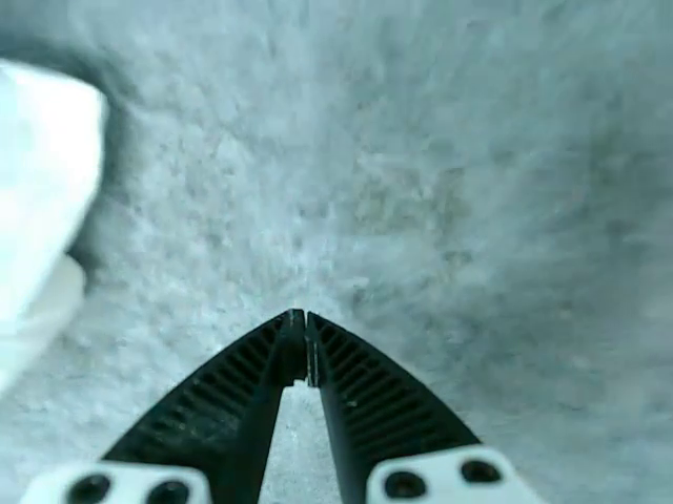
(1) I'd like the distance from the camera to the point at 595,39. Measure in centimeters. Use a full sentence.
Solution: The estimated depth of the point at 595,39 from the camera is 11.6 cm.
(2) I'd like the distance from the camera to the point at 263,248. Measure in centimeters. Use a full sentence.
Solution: The estimated depth of the point at 263,248 from the camera is 14.2 cm.
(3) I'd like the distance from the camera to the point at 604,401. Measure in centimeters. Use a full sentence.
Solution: The estimated depth of the point at 604,401 from the camera is 16.9 cm.
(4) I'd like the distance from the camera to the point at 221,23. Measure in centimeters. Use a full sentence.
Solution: The estimated depth of the point at 221,23 from the camera is 11.5 cm.
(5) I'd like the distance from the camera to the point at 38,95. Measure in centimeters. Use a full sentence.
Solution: The estimated depth of the point at 38,95 from the camera is 11.4 cm.
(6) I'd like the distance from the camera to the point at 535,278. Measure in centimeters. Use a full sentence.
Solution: The estimated depth of the point at 535,278 from the camera is 14.5 cm.
